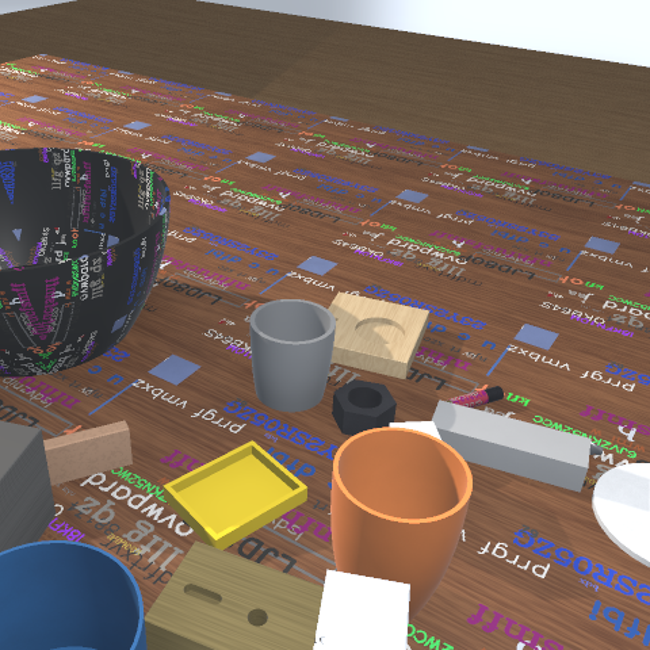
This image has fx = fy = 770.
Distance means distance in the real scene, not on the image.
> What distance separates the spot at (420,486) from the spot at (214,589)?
Roughly 12.1 cm
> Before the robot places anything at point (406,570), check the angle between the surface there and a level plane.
Roughly 86 degrees
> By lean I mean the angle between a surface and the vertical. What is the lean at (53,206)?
Roughly 17 degrees
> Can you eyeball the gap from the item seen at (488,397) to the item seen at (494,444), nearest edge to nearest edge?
Roughly 1.3 cm
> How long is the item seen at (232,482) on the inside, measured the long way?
Roughly 6.3 cm
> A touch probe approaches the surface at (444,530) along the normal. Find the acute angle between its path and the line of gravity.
Roughly 89 degrees
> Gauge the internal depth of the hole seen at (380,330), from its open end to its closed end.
Roughly 0.5 cm
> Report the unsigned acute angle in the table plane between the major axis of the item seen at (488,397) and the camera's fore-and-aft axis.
Roughly 61 degrees
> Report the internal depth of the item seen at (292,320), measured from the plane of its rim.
Roughly 5.8 cm
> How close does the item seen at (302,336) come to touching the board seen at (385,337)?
Roughly 2.1 cm
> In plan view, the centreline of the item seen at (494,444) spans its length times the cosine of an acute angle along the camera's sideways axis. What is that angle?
Roughly 19 degrees
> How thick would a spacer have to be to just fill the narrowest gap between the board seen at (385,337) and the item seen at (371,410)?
Roughly 4.0 cm
